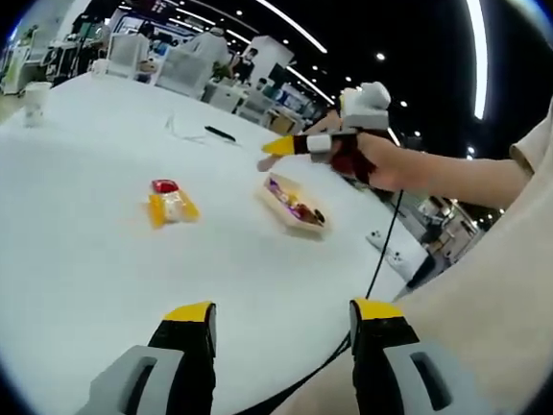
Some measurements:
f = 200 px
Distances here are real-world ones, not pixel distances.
Question: Work out how far point (176, 348) is from point (415, 156). Reply in plain English.
Answer: About 312mm, straight-line.

Question: Work out how far point (281, 53) is from point (251, 374). Reply in plain English.
Answer: About 6329mm, straight-line.

Question: Work out how far point (286, 245) is from point (253, 250). Reply in plain English.
Answer: About 82mm, straight-line.

Question: Compared with point (281, 53), is point (251, 374) closer to the camera? Return a boolean.
Answer: True

Question: Depth estimate for point (286, 245), please. Reply in plain English.
Answer: I'd say 376mm.

Question: Which is farther from the spot the photo was taken from, point (415, 156) or point (253, 250)? Reply in plain English.
Answer: Looks like point (253, 250).

